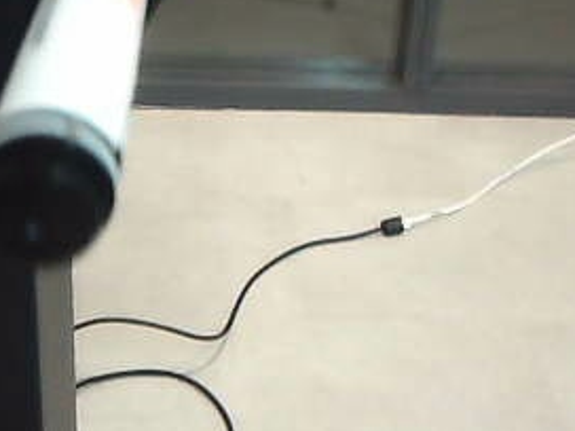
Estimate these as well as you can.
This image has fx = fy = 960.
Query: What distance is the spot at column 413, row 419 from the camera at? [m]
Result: Looks like 1.282 m.
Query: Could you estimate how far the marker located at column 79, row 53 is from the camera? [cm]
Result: Roughly 11.6 cm from the viewpoint.
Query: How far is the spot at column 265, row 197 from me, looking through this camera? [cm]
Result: 162.9 cm, roughly.
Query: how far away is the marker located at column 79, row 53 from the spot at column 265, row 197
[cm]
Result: It's about 151.4 cm.
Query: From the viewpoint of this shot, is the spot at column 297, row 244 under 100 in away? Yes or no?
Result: Yes
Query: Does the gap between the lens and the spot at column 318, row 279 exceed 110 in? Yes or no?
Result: No
